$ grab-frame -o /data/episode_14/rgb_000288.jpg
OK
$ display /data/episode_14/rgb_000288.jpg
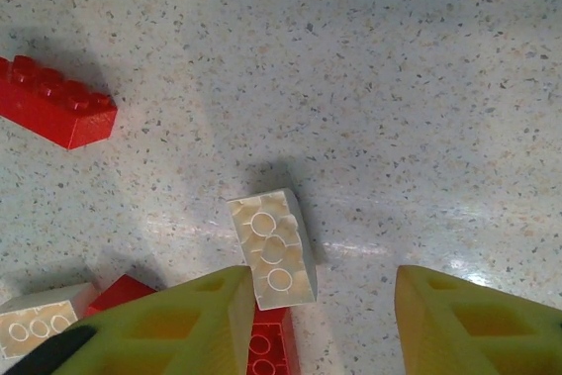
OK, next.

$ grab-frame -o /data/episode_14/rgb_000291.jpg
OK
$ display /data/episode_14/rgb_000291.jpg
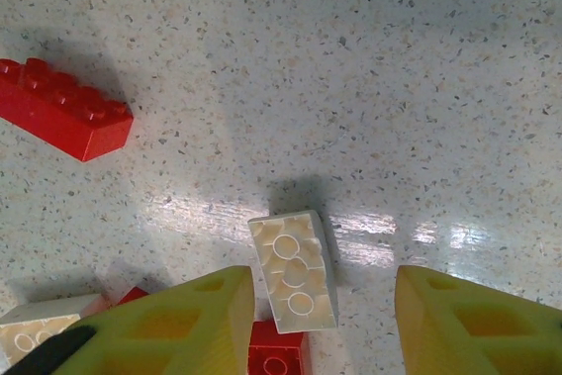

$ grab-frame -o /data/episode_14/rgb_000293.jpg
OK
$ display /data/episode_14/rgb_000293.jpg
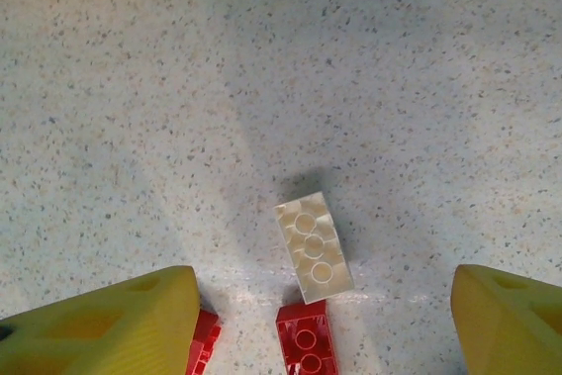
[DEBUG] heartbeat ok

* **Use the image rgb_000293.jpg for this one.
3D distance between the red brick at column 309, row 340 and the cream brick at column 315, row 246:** 6.1 centimeters
